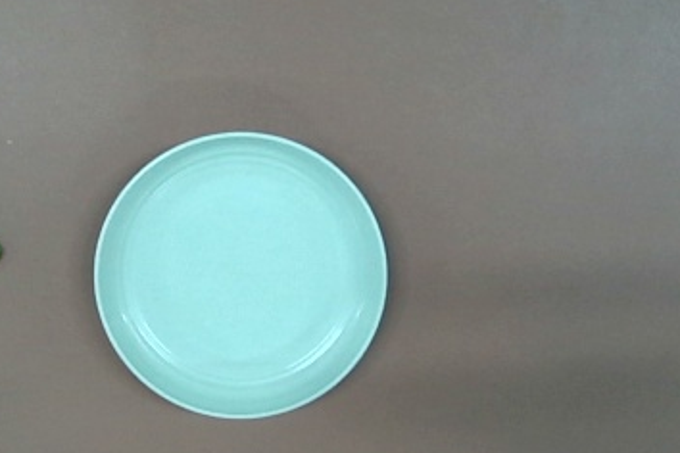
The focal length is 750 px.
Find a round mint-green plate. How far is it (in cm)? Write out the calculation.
Location: (239, 250)
Edge pixels: (95, 275), (387, 275)
Apparent size = 387 − 95 = 292 px
Actual size ≈ 19.8 cm
Distance from the camera = focal length × actual size / apparent size = 750 × 19.8 / 292 = 50.9 cm
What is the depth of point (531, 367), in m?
0.54
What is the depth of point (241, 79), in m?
0.51
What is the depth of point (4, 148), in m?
0.52
